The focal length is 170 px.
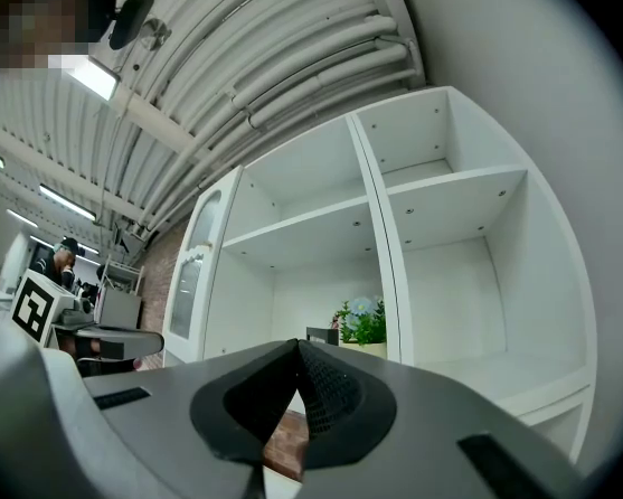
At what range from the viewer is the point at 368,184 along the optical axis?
11.05 inches

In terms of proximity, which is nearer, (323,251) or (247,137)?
(323,251)

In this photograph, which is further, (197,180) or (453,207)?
(197,180)

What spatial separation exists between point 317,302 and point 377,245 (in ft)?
1.046

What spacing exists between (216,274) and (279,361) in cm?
40.1

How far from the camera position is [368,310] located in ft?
1.049

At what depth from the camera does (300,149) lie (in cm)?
49.9

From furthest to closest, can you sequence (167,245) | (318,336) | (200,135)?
(167,245)
(200,135)
(318,336)

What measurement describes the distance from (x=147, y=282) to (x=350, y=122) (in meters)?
3.110

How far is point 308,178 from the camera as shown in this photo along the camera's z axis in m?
0.604

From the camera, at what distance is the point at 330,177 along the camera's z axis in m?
0.597

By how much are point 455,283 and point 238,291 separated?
0.578 meters

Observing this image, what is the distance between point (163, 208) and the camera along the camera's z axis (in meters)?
1.573

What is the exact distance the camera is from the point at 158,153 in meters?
1.309

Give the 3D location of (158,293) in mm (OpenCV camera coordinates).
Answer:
(-1707, 477, 1428)

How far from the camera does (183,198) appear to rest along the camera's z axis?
1.474 m

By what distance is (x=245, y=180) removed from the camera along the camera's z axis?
0.568 m

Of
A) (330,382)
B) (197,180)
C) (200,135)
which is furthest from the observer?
(197,180)

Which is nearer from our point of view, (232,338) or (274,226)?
(274,226)

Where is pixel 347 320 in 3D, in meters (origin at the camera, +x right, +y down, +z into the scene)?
(0.074, 0.143, 0.323)

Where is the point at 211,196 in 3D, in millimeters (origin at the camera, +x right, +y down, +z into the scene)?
(-394, -217, 598)

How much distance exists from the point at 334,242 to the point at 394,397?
1.188ft

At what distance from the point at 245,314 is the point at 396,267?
1.404ft
